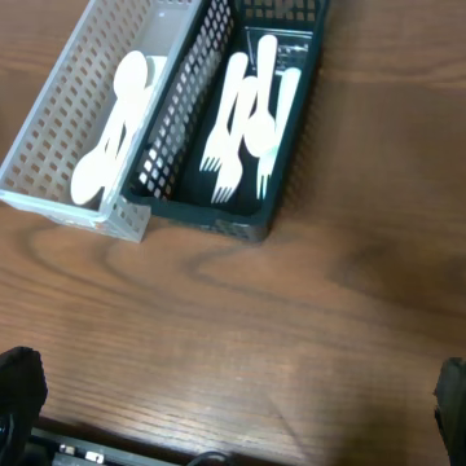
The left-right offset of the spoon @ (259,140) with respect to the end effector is 2.0 cm right.
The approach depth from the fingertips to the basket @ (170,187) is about 32.3 cm.
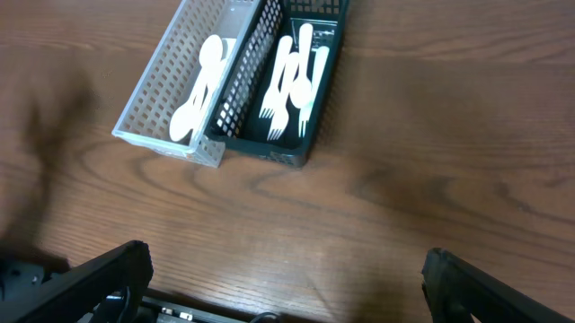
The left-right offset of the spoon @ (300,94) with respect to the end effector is 2.0 cm right.
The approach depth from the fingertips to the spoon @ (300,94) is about 35.7 cm.
